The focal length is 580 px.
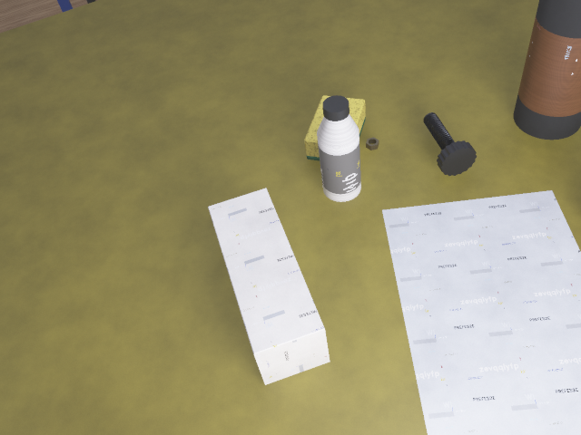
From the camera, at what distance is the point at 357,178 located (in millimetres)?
723

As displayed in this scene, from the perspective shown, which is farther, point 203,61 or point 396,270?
point 203,61

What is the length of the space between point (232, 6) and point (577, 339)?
822mm

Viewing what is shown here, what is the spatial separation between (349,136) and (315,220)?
122mm

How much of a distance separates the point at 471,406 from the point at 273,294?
220mm

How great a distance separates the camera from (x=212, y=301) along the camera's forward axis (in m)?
0.67

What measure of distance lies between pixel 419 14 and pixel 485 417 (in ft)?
2.30

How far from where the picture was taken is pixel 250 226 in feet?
2.11

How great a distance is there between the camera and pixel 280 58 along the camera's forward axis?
96.0 centimetres

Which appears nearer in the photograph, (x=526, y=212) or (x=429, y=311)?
(x=429, y=311)

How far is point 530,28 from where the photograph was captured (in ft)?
3.05

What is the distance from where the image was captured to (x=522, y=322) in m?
0.61

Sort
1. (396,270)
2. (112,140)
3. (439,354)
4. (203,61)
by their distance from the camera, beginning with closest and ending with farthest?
1. (439,354)
2. (396,270)
3. (112,140)
4. (203,61)

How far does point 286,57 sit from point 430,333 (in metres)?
0.55

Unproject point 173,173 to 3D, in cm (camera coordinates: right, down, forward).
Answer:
(-16.5, -6.2, 81.5)

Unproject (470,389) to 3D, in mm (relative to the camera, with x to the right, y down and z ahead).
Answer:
(178, 169, 569)

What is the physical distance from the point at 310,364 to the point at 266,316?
7.6 centimetres

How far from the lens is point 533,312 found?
2.012 feet

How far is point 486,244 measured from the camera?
0.68 meters

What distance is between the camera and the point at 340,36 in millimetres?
979

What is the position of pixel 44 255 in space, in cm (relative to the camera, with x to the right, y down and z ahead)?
(-31.8, 4.9, 74.7)

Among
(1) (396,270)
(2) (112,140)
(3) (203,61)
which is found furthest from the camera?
(3) (203,61)

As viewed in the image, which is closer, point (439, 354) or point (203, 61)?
point (439, 354)
